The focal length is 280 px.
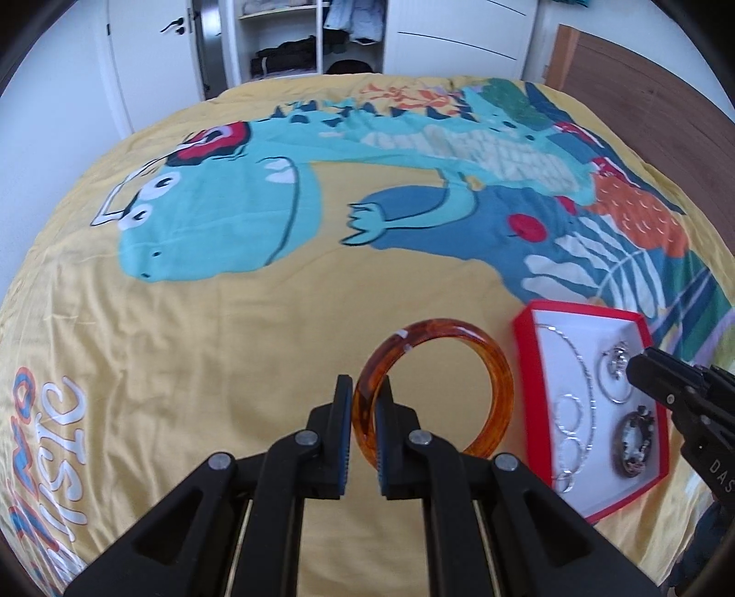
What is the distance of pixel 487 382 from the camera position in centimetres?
21.7

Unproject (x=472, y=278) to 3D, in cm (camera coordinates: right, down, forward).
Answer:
(10.8, -3.0, 26.8)

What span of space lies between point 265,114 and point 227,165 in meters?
0.240

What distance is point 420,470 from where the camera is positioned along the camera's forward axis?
0.216 feet

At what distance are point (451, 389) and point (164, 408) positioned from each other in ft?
0.825

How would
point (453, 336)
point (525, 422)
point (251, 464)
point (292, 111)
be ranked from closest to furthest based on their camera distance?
point (251, 464) → point (453, 336) → point (525, 422) → point (292, 111)

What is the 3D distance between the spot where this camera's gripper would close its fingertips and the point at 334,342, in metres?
0.110

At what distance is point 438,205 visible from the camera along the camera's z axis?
33.0cm

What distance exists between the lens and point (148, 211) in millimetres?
328

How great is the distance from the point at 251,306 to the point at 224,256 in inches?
3.04

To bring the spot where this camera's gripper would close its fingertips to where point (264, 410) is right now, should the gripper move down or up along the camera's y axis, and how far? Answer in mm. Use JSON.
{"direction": "down", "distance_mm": 45}

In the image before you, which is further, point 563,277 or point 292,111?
point 292,111

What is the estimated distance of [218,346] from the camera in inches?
8.94

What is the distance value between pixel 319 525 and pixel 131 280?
1.090 feet

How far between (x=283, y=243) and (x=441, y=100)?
63.6cm

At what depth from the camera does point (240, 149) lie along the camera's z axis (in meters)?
0.414

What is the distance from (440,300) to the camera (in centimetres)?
25.7

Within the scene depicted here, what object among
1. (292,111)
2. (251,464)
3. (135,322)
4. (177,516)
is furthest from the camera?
(292,111)

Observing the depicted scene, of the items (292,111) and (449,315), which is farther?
(292,111)

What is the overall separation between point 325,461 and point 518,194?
44.2cm

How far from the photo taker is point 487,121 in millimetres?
544

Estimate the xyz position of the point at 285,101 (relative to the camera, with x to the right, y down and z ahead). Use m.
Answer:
(-0.194, -0.515, 0.542)

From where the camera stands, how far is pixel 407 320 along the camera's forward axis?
248 millimetres

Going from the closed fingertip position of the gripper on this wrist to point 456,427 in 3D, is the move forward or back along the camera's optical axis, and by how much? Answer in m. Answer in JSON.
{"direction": "forward", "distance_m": 0.068}

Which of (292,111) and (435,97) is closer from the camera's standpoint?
(292,111)

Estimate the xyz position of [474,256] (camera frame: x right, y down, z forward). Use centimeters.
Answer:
(11.9, -5.6, 28.5)

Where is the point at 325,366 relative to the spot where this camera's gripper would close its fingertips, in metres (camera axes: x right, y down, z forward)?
(-0.031, 0.012, 0.096)
